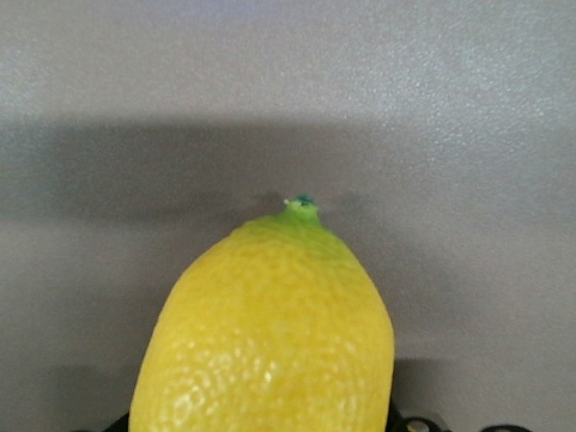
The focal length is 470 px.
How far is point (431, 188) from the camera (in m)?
0.137
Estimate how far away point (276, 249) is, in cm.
10.6
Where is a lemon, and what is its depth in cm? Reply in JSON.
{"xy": [260, 399], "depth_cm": 8.9}
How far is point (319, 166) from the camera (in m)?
0.136
